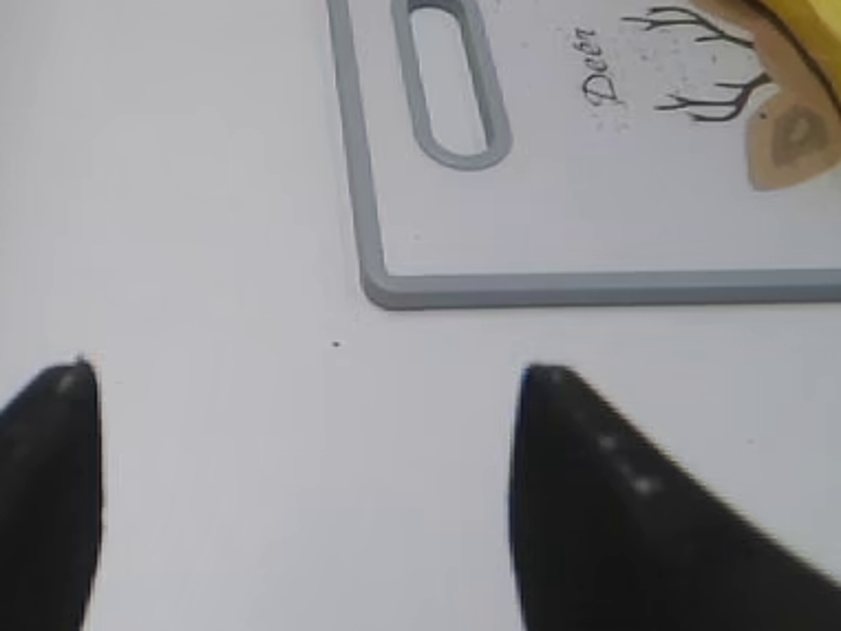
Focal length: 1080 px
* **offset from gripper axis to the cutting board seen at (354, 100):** Right by 2.4 cm, down by 6.3 cm
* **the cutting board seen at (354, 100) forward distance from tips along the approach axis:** 33.2 cm
